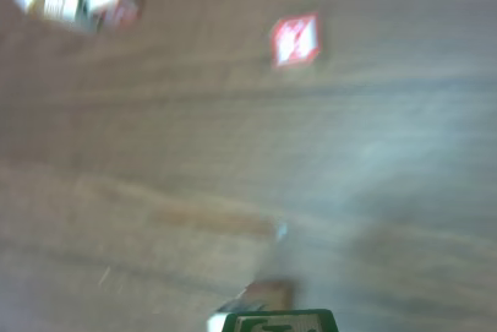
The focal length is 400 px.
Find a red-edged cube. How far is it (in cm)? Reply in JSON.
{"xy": [294, 32], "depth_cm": 28.3}
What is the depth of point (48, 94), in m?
0.366
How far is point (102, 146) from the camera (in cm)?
35.7
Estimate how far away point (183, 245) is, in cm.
34.5
